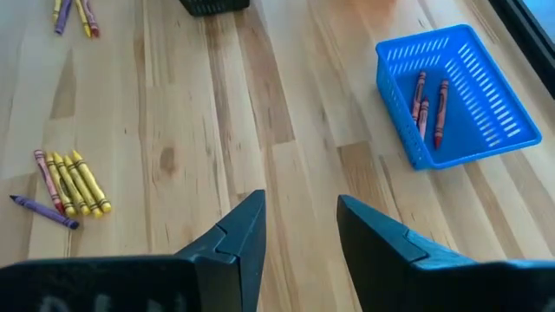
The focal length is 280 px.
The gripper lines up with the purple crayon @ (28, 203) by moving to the left.
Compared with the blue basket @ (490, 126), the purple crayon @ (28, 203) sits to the left in the photo.
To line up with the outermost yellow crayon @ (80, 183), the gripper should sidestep left.
